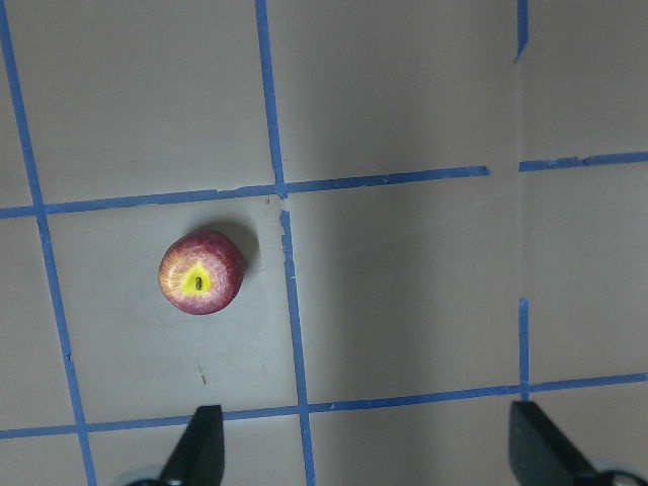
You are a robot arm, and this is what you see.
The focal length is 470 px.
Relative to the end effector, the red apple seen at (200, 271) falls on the left.
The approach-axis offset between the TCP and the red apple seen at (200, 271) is 25.3 cm.
